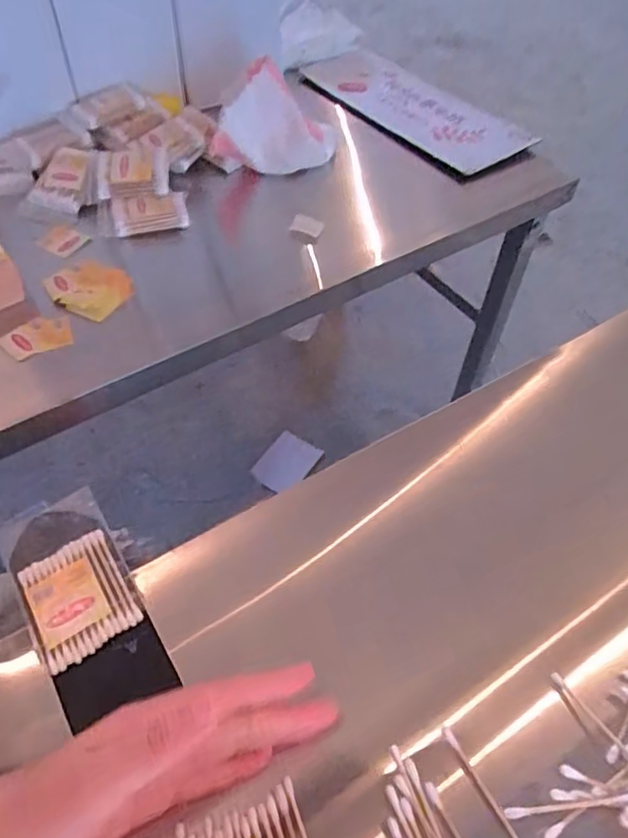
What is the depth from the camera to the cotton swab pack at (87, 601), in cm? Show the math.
Edges: (30, 630), (131, 579)
Actual size across the view ~ 6.8 cm
Apparent size = sqrt((131 - 30)**2 + (630 - 579)**2) = 113 px
Focal length ~ 610 px
Depth = focal length * actual size / apparent size = 610 * 6.8 / 113 = 36.7 cm
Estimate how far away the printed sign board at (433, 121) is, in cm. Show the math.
Edges: (313, 63), (506, 160)
Actual size across the view ~ 28.9 cm
Apparent size = sqrt((506 - 313)**2 + (160 - 63)**2) = 216 px
Depth = focal length * actual size / apparent size = 610 * 28.9 / 216 = 81.6 cm
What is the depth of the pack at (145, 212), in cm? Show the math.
Edges: (112, 219), (187, 209)
Actual size across the view ~ 7.8 cm
Apparent size = sqrt((187 - 112)**2 + (219 - 209)**2) = 76 px
Depth = focal length * actual size / apparent size = 610 * 7.8 / 76 = 62.6 cm
